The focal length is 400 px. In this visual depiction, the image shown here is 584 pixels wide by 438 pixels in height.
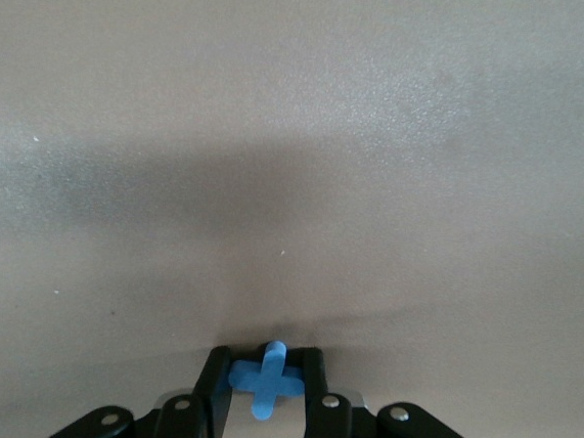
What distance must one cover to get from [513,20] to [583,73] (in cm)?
3.1

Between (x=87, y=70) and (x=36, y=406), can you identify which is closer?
(x=87, y=70)

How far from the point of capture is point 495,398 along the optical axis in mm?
161

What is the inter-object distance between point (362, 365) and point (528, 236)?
8.1 centimetres

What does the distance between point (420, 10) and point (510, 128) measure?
52 millimetres

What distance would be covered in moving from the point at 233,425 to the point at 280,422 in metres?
0.020

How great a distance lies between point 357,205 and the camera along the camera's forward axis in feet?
0.481

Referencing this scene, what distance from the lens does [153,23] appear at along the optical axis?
5.34 inches

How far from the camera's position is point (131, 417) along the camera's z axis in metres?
0.109

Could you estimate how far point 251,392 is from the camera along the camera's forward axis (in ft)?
0.523

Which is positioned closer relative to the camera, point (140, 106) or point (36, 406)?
point (140, 106)

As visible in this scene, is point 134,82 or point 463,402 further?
point 463,402

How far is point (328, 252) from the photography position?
0.492ft

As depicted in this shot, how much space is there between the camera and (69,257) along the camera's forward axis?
5.89 inches

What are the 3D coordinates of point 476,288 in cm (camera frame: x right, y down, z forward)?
(7.2, 2.7, 15.3)

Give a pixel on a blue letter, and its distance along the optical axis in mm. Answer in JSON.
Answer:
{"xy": [266, 381], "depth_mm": 146}

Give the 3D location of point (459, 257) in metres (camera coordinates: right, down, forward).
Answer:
(0.064, 0.015, 0.150)

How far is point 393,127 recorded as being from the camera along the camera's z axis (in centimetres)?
14.2
